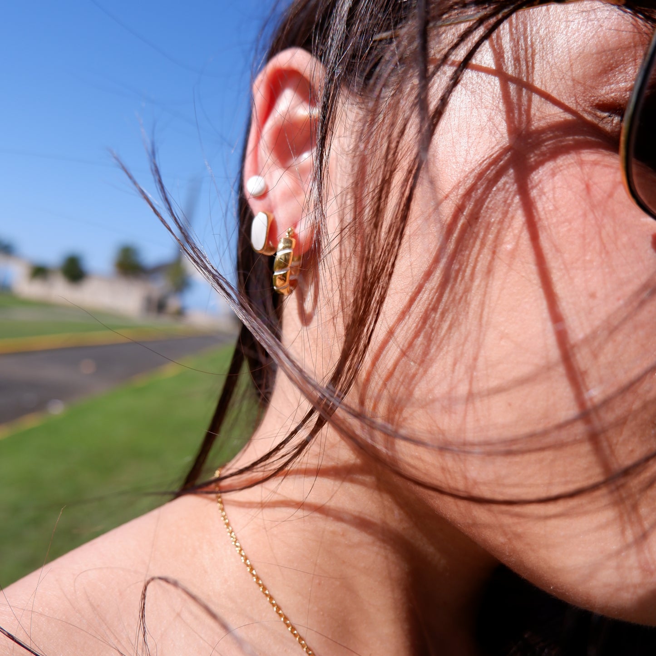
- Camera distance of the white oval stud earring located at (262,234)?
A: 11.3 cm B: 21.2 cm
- B
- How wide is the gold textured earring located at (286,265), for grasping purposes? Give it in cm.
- 0.7 cm
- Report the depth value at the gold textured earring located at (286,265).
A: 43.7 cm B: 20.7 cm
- B
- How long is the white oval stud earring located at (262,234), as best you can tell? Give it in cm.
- 1.2 cm
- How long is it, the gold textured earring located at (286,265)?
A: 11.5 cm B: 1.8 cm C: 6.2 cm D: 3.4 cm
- B
